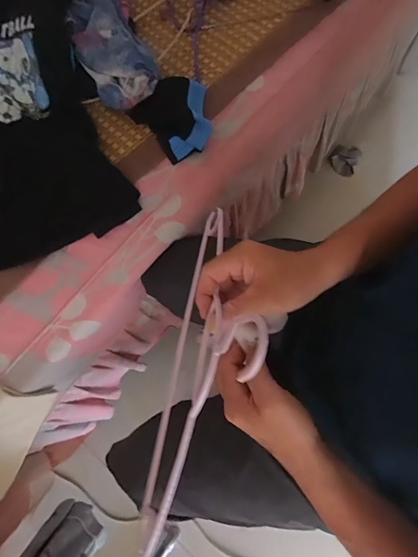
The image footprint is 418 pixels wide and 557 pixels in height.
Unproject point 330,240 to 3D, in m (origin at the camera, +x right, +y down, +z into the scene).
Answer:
(0.135, -0.043, 0.377)

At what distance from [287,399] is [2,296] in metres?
0.410

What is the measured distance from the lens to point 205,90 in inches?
22.14

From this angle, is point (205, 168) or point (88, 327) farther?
point (205, 168)

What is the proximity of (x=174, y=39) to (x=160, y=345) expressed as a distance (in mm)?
720

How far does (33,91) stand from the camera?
53.0 cm

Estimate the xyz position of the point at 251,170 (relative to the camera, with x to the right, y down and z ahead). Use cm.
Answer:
(8.3, -21.0, 66.1)

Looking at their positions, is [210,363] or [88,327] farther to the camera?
[88,327]

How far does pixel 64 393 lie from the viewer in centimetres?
62.6

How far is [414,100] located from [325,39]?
57.3 centimetres

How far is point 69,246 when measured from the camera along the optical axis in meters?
0.513

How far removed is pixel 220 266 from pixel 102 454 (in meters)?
0.804

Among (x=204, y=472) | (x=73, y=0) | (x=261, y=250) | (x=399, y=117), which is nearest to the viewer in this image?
(x=261, y=250)

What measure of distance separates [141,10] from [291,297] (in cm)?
60.9

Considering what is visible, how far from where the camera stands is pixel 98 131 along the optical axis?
0.563 meters

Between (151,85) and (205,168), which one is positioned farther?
(205,168)

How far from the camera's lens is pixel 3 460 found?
515 mm

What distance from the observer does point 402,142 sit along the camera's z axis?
42.10 inches

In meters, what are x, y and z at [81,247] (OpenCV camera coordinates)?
(-0.186, -0.047, 0.515)

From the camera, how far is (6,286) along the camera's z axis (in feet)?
1.650

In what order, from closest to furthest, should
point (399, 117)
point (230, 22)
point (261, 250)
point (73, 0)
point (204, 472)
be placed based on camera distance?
point (261, 250)
point (204, 472)
point (73, 0)
point (230, 22)
point (399, 117)

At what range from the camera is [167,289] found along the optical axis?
0.607m

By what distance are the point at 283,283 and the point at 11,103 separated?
50.8 cm
